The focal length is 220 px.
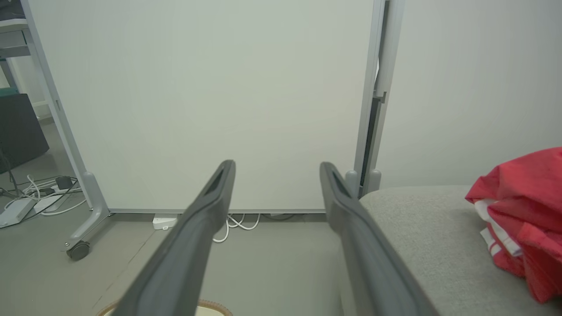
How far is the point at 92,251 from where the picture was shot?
0.739m

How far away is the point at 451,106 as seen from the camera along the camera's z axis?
24.79 inches

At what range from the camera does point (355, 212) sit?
0.078m

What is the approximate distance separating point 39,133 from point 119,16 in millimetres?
1854

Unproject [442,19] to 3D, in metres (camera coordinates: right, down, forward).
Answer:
(0.428, -0.362, 0.536)

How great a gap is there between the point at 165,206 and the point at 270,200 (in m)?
0.409

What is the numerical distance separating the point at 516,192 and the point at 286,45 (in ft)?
1.808

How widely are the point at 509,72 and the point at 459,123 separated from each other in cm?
18.9

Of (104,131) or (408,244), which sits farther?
(104,131)

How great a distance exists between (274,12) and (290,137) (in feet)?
1.136

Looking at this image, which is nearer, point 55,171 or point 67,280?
point 67,280

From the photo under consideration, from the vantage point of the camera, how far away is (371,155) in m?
0.707

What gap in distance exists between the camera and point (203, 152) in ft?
2.367

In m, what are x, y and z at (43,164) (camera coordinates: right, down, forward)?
(-1.705, 0.054, 1.468)

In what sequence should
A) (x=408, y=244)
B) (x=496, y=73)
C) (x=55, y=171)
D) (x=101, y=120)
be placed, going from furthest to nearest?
(x=55, y=171) > (x=101, y=120) > (x=496, y=73) > (x=408, y=244)

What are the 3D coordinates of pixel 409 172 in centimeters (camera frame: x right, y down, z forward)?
(45.0, 5.3, 72.9)

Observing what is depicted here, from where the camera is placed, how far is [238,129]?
0.683 meters

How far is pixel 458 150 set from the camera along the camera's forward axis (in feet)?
2.254

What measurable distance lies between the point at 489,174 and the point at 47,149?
263.3cm

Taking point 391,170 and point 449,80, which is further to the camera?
point 391,170

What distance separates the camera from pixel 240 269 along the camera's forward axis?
0.669 metres

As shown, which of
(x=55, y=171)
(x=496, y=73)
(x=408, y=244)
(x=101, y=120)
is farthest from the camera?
(x=55, y=171)

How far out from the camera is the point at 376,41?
56.8 centimetres
